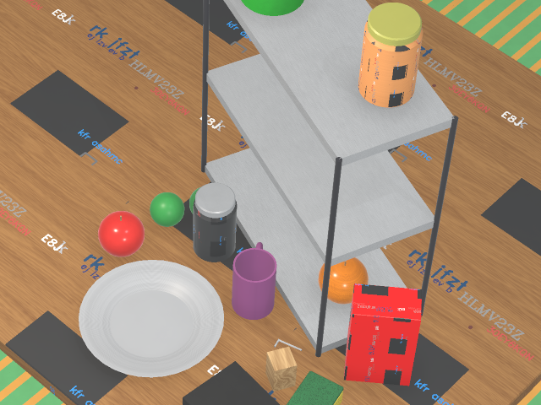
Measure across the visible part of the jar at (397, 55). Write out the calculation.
Real span ≈ 7.7 cm
Opposite edges: (361, 51), (419, 58)
Apparent span = √((419 - 361)² + (58 - 51)²) = 58 px
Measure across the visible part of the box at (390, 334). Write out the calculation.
Real span ≈ 10.2 cm
Opposite edges: (348, 331), (417, 337)
Apparent span = √((417 - 348)² + (337 - 331)²) = 69 px
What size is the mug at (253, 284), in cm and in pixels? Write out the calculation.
Real span ≈ 11.4 cm
Opposite edges: (252, 319), (255, 248)
Apparent span = √((255 - 252)² + (319 - 248)²) = 71 px
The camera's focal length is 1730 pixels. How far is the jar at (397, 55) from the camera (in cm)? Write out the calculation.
Distance = focal length × real span / apparent span = 1730 × 7.7 / 58 = 229.7 cm
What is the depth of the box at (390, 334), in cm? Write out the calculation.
Distance = focal length × real span / apparent span = 1730 × 10.2 / 69 = 255.7 cm
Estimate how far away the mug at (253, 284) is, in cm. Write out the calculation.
Distance = focal length × real span / apparent span = 1730 × 11.4 / 71 = 277.8 cm
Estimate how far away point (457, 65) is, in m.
3.088
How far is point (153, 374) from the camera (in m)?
2.614
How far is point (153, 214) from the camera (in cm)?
279.4
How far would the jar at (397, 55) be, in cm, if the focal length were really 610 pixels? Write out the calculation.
Distance = focal length × real span / apparent span = 610 × 7.7 / 58 = 81.0 cm
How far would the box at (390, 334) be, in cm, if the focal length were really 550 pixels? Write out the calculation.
Distance = focal length × real span / apparent span = 550 × 10.2 / 69 = 81.3 cm
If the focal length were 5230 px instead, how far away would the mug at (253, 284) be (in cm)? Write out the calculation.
Distance = focal length × real span / apparent span = 5230 × 11.4 / 71 = 839.7 cm
